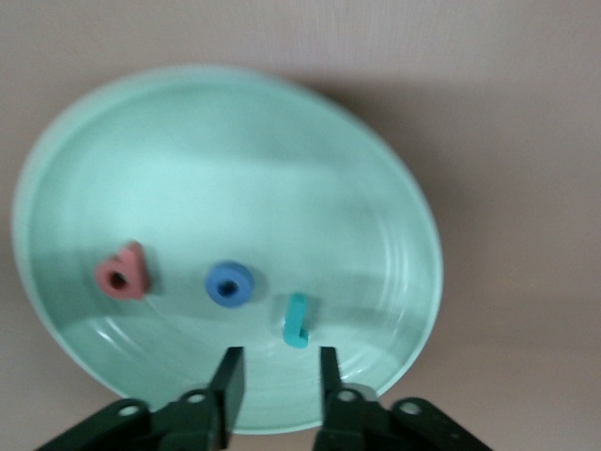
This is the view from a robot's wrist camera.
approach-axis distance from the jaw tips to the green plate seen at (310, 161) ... 1 cm.
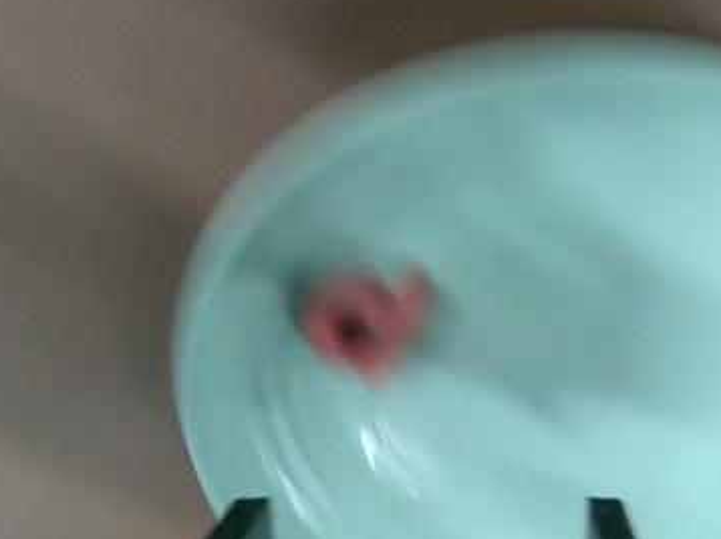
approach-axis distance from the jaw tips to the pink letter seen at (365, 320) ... 3 cm.
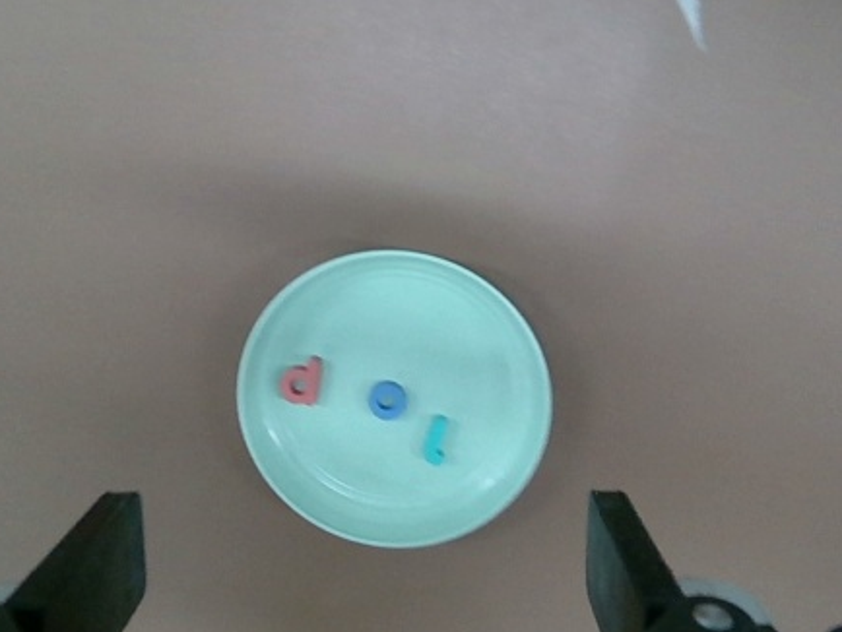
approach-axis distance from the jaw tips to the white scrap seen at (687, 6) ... 30 cm.
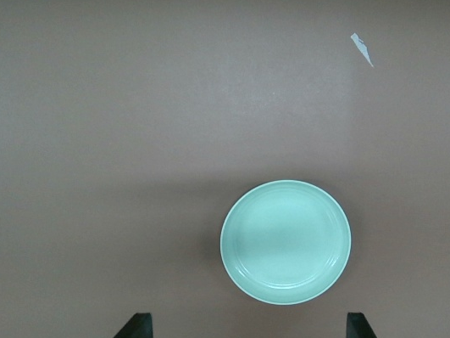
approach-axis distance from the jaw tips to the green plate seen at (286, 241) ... 35 cm.
